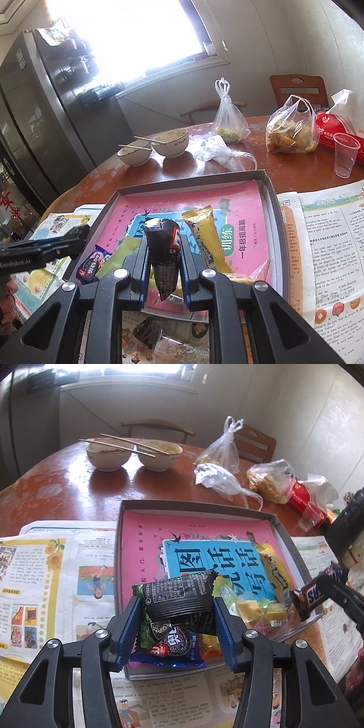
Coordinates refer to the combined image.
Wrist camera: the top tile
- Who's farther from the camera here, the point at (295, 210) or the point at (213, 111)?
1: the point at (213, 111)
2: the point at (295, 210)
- 1
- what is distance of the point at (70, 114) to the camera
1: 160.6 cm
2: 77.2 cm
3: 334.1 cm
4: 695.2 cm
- 2
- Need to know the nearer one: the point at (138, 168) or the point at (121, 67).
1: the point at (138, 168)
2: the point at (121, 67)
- 1
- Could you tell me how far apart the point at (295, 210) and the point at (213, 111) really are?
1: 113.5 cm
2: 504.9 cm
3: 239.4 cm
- 1
